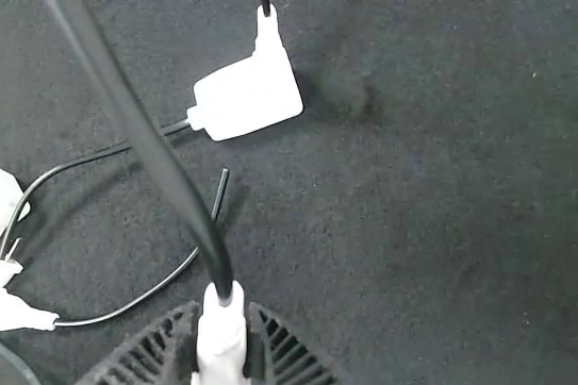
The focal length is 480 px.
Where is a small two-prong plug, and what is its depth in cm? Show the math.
Position in the image: (220, 371)
Edge pixels: (196, 347), (246, 347)
Span in the image = 246 - 196 = 50 px
Real span: about 1.2 cm
Depth = focal length * real span / span in the image = 480 * 1.2 / 50 = 11.5 cm
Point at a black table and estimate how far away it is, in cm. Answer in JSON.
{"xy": [445, 212], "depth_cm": 20.9}
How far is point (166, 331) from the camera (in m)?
0.115
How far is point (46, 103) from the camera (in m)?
0.278
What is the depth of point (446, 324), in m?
0.201
